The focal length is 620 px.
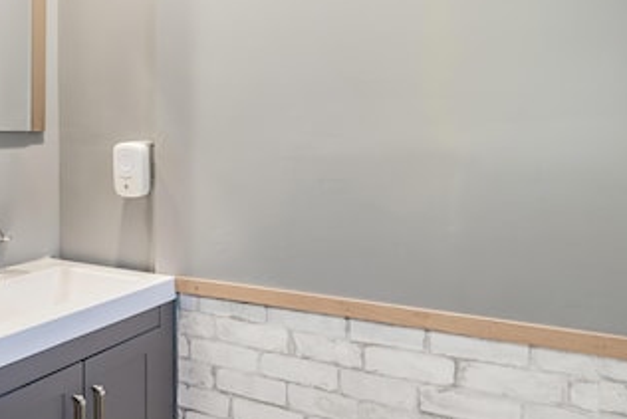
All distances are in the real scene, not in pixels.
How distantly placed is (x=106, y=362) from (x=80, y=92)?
94 centimetres

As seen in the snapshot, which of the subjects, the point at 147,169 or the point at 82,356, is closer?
the point at 82,356

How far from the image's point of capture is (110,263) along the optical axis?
6.76ft

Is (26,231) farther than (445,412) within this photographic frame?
Yes

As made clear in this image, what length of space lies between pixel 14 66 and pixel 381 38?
3.91 ft

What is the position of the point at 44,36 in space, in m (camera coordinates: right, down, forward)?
(-0.91, -0.59, 2.04)

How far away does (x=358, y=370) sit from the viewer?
5.50 feet

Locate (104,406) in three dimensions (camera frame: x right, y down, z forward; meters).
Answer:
(-0.55, 0.51, 1.64)

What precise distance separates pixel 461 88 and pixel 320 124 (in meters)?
0.39

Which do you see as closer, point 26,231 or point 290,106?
point 290,106

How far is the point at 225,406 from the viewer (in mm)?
1867

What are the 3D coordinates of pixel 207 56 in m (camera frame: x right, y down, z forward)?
(-0.32, -0.46, 1.81)

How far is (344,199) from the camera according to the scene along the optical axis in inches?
65.3

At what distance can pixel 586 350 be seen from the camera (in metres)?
1.42

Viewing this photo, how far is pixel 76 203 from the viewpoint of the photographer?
6.95ft

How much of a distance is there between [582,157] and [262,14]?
0.92 meters

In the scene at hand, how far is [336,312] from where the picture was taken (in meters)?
1.68

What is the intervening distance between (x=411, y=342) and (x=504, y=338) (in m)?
0.23

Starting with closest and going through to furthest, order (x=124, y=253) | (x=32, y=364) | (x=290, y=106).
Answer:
(x=32, y=364) → (x=290, y=106) → (x=124, y=253)

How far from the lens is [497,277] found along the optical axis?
151 centimetres

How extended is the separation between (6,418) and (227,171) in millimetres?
837

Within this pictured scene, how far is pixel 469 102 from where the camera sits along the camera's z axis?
1494mm

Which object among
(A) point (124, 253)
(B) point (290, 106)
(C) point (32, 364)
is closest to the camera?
(C) point (32, 364)
